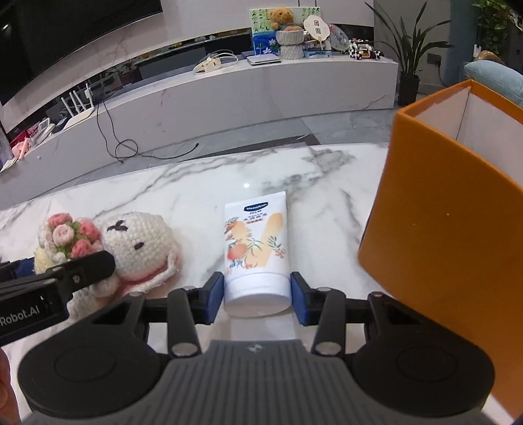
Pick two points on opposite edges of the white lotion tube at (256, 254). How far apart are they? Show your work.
Actual size ≈ 3.7 cm
Edge pixels: (224, 256), (287, 253)
Apparent size = sqrt((287 - 224)^2 + (256 - 253)^2) = 63 px
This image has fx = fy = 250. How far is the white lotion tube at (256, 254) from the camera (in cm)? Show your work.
Depth = focal length * actual size / apparent size = 250 * 3.7 / 63 = 14.7 cm
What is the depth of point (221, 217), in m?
0.218
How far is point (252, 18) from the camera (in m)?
0.945
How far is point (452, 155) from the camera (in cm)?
7.0
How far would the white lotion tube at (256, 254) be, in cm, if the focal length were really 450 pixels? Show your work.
Depth = focal length * actual size / apparent size = 450 * 3.7 / 63 = 26.4 cm
